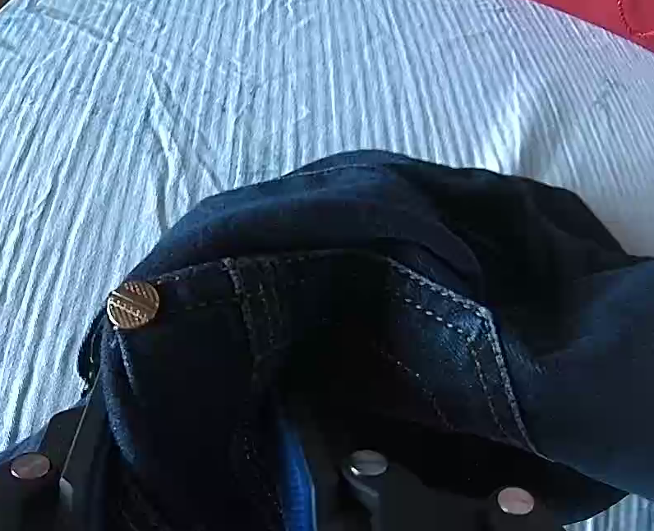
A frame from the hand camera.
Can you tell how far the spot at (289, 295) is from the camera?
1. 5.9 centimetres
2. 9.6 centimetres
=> 2.
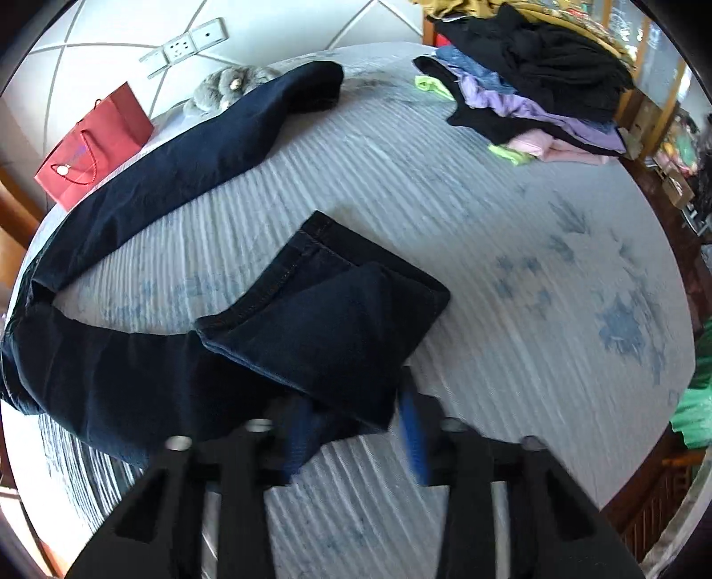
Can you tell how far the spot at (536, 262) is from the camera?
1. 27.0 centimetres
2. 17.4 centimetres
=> 2.
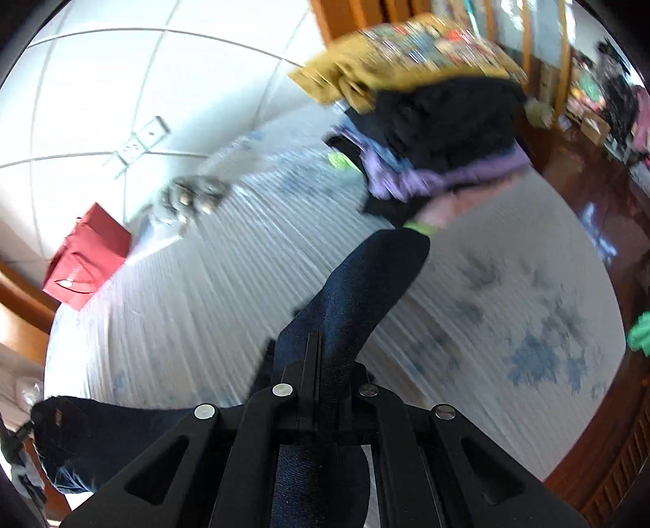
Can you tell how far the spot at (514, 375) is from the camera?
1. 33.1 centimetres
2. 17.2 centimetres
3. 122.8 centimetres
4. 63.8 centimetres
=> 2.
